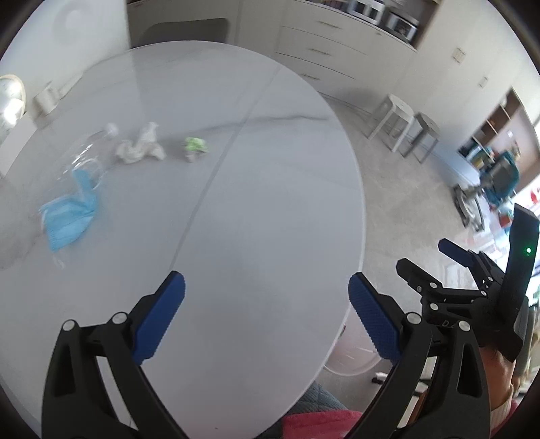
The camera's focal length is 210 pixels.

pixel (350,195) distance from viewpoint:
31.8 cm.
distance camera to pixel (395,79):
129.0 cm.
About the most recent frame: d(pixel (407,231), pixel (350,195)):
128.0 cm.
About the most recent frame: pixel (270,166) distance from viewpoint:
31.5 cm.
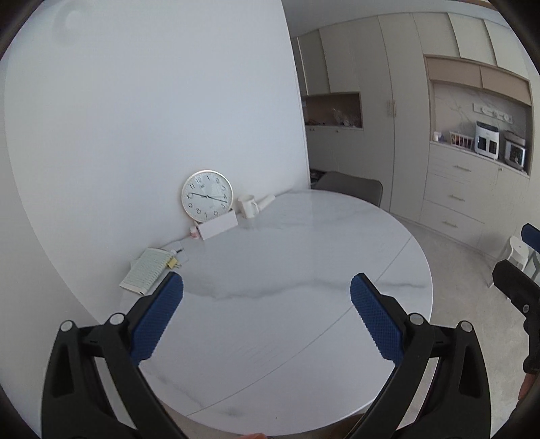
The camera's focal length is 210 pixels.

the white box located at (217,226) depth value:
95.2 cm.
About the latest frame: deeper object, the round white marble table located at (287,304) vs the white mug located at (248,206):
The white mug.
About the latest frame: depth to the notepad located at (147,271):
74.3 cm.
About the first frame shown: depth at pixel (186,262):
23.5 cm.
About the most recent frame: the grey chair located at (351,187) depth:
110.3 cm.
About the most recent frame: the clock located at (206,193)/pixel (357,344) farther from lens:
The clock located at (206,193).
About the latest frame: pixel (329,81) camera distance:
196.8 cm.
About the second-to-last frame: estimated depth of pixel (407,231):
125.0 cm.
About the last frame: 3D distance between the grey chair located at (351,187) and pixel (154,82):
113.3 cm.
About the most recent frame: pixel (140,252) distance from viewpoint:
89.1 cm.
